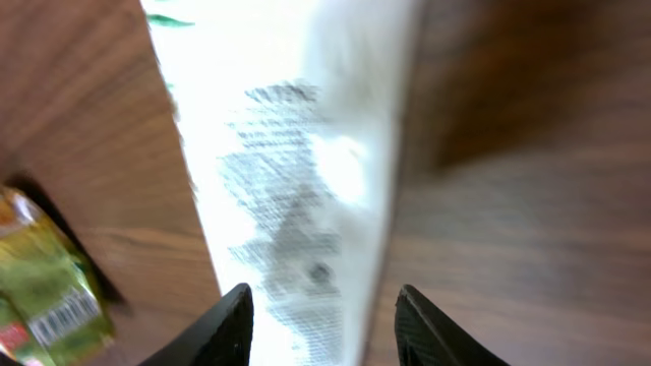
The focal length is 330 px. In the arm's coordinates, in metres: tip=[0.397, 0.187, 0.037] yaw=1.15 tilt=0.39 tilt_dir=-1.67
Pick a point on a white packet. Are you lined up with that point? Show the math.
White packet: pixel (283, 69)
Where the gripper would land: (363, 216)
Offset right in the picture ~ -0.032 m
Offset up in the picture ~ 0.052 m
Picture right, in the arm's axes = (cos(yaw), sin(yaw)) = (cos(1.15), sin(1.15)) = (0.408, 0.913)
Picture up, in the arm's axes = (-sin(yaw), cos(yaw)) = (-0.913, 0.408)
Move = offset right * picture right + offset up * picture up = -0.032 * (0.408, 0.913) + 0.052 * (-0.913, 0.408) = (-0.061, -0.008) m
Target = tip + move = (0.397, 0.187) + (-0.061, -0.008) = (0.336, 0.179) m
Length of the move = sqrt((-0.061)**2 + (-0.008)**2) = 0.062 m
Lined up (within 0.02 m)? 0.062 >= 0.02, so no
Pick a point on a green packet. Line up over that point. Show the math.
Green packet: pixel (55, 323)
Where the gripper would land: (363, 216)
Offset right in the picture ~ -0.205 m
Offset up in the picture ~ -0.128 m
Picture right, in the arm's axes = (cos(yaw), sin(yaw)) = (cos(1.15), sin(1.15)) = (0.408, 0.913)
Picture up, in the arm's axes = (-sin(yaw), cos(yaw)) = (-0.913, 0.408)
Move = offset right * picture right + offset up * picture up = -0.205 * (0.408, 0.913) + (-0.128) * (-0.913, 0.408) = (0.033, -0.239) m
Target = tip + move = (0.397, 0.187) + (0.033, -0.239) = (0.430, -0.052) m
Length of the move = sqrt(0.033**2 + (-0.239)**2) = 0.241 m
Already lined up (within 0.02 m)? 0.241 >= 0.02, so no
